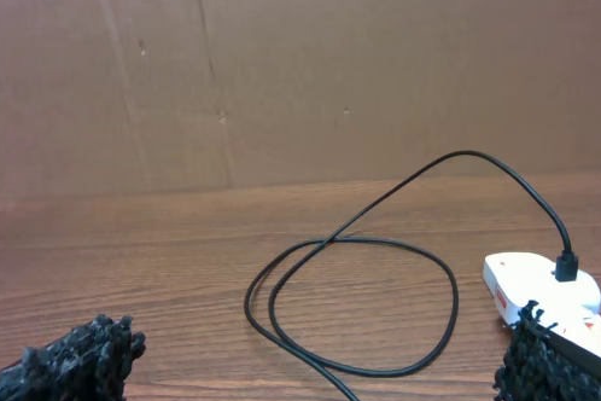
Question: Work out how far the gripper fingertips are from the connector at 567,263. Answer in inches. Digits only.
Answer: 10.6

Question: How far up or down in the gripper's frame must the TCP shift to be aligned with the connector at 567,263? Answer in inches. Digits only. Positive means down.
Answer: 3.8

